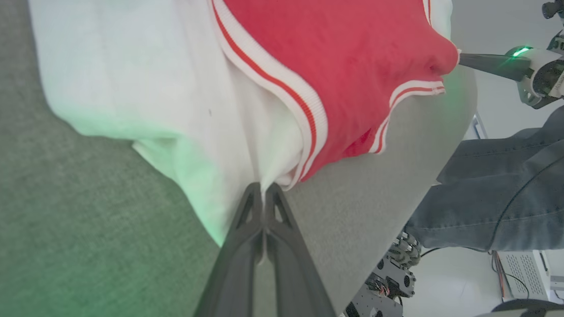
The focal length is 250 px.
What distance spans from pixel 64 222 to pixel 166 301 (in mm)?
51

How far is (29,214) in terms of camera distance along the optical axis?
0.248 feet

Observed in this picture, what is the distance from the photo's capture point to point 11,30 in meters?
0.076

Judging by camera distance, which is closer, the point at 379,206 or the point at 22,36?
the point at 22,36

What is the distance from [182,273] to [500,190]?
68.2 centimetres

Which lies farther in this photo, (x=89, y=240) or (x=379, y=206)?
(x=379, y=206)

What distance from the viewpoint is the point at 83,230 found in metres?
0.085

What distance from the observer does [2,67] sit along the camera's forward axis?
0.237 ft

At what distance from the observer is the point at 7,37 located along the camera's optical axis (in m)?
0.075

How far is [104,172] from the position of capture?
0.088 m

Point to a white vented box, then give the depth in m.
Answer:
(520, 272), 1.050 m

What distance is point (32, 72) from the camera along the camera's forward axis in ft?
0.254

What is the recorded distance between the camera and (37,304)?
0.242 ft

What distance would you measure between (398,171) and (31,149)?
0.854ft

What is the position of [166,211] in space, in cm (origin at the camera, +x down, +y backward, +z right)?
(2.3, -10.4, -5.0)

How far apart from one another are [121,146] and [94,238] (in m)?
0.036

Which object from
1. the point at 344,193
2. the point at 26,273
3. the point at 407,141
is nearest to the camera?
the point at 26,273

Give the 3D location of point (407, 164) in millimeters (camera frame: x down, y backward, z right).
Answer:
(6, -258, 127)
